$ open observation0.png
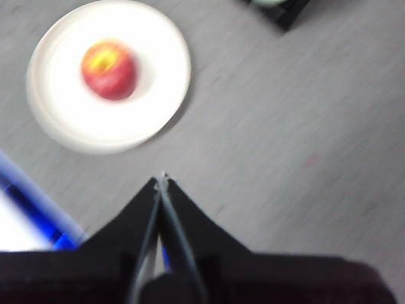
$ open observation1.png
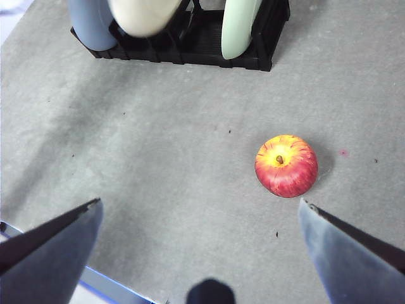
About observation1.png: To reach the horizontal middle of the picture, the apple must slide left.
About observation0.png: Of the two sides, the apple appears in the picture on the left.
